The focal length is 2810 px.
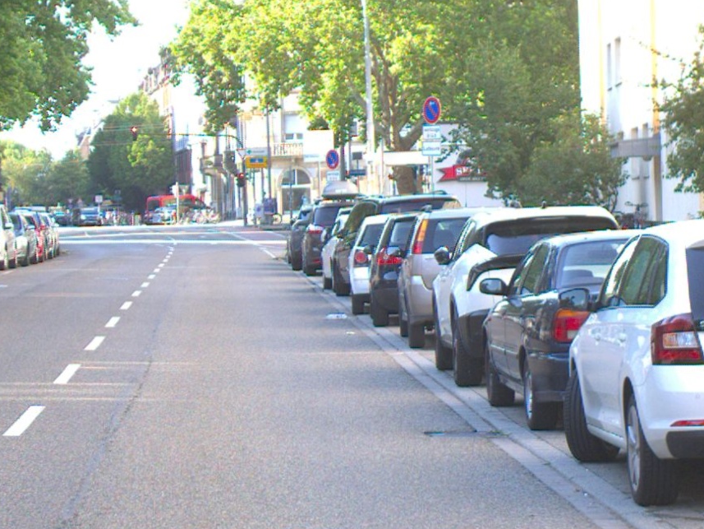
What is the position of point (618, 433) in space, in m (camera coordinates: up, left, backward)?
(-1.00, -1.59, -16.84)

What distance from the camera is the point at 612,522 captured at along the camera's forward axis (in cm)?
1456

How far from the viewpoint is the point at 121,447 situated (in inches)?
753

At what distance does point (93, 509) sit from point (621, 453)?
11.6ft

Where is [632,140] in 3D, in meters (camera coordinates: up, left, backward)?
(3.24, -7.38, -74.13)

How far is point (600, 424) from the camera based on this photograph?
56.0 ft

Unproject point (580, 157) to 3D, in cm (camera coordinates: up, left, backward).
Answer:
(278, -597, -7379)

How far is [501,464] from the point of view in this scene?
17899 millimetres

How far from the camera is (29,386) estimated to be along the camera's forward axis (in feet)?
84.3

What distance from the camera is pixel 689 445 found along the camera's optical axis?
1408 centimetres

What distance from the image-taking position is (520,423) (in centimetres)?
2149

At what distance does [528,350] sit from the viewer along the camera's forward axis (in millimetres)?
21492

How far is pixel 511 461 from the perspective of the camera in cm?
1807
